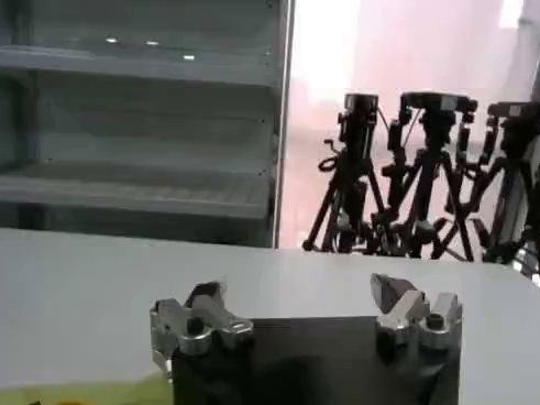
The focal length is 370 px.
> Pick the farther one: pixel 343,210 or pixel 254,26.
pixel 254,26
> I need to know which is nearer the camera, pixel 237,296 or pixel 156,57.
pixel 237,296
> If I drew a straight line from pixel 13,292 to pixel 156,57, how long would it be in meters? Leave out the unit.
1.09
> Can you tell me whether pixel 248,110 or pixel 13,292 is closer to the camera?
pixel 13,292
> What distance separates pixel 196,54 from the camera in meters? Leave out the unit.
1.32
